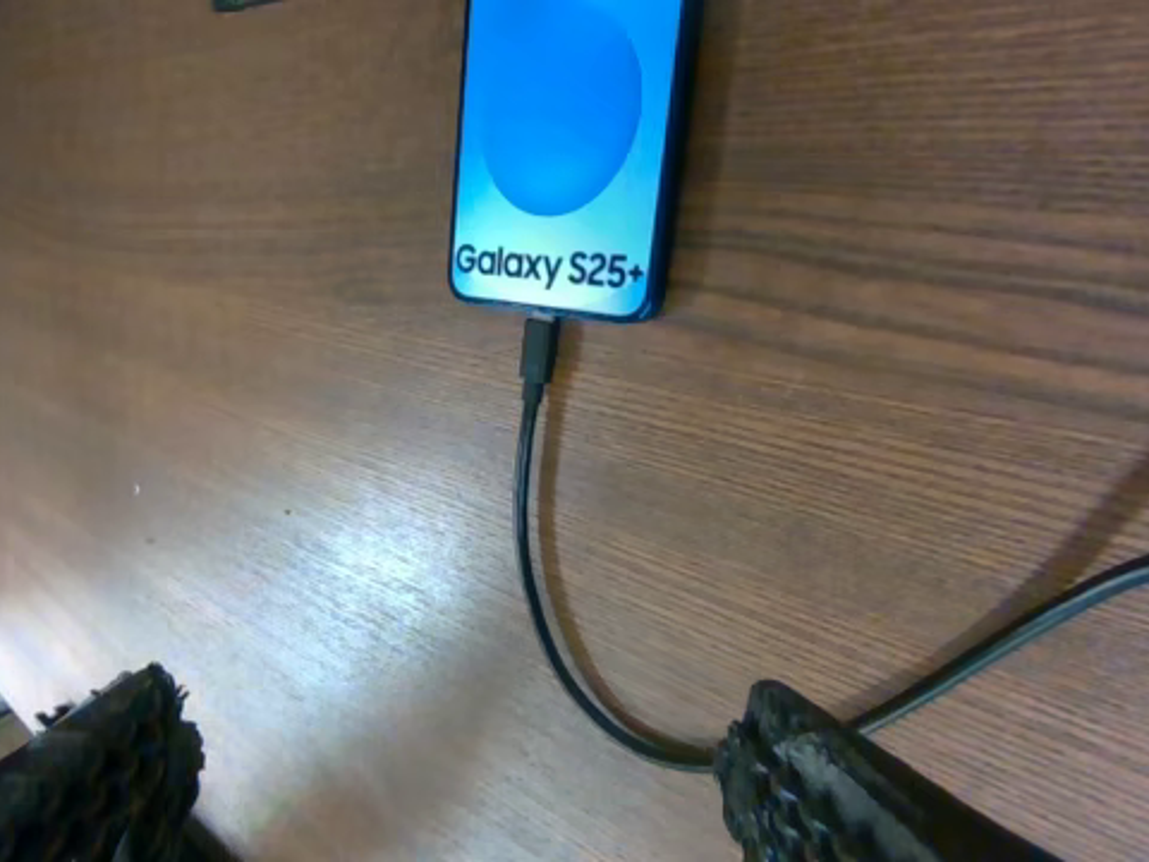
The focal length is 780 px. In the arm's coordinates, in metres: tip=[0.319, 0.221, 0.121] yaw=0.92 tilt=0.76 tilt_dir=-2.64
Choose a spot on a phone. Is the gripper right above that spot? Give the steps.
Phone: pixel (578, 63)
Spot straight below the gripper: (814, 516)
Offset right in the image ≈ -0.064 m
Offset up in the image ≈ 0.116 m
Image right, in the arm's axes = (cos(yaw), sin(yaw)) = (cos(0.92), sin(0.92)) = (0.606, 0.796)
Image up, in the arm's axes = (-sin(yaw), cos(yaw)) = (-0.796, 0.606)
Move = offset right * image right + offset up * image up = -0.064 * (0.606, 0.796) + 0.116 * (-0.796, 0.606) = (-0.131, 0.019) m
New position = tip + move = (0.319, 0.221) + (-0.131, 0.019) = (0.188, 0.240) m
Distance to move = sqrt((-0.131)^2 + 0.019^2) = 0.132 m
Lined up (within 0.02 m)? 0.132 >= 0.02, so no
